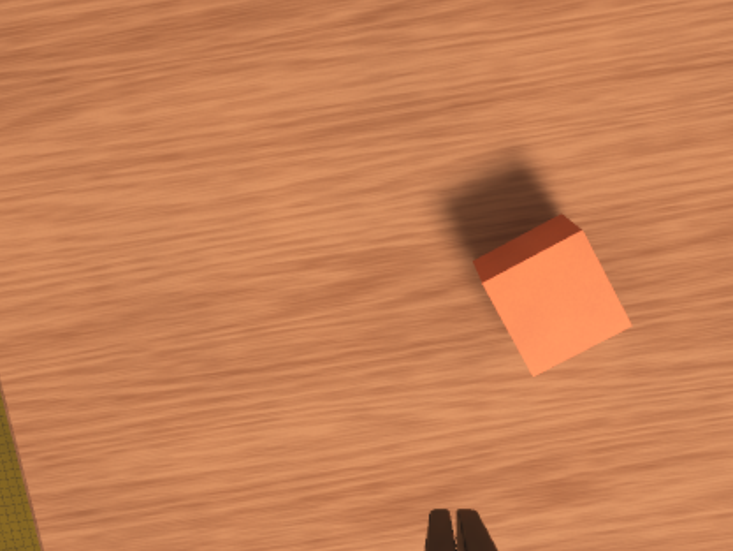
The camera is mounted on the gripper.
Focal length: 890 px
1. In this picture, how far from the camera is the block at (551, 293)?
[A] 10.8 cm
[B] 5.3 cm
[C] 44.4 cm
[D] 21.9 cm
[D]
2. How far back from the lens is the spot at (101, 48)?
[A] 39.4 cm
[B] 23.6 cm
[B]
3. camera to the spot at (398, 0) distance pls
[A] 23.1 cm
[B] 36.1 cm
[A]
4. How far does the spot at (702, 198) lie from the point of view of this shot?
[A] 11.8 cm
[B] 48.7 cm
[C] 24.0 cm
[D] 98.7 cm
[C]
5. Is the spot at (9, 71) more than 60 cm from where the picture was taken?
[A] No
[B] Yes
[A]
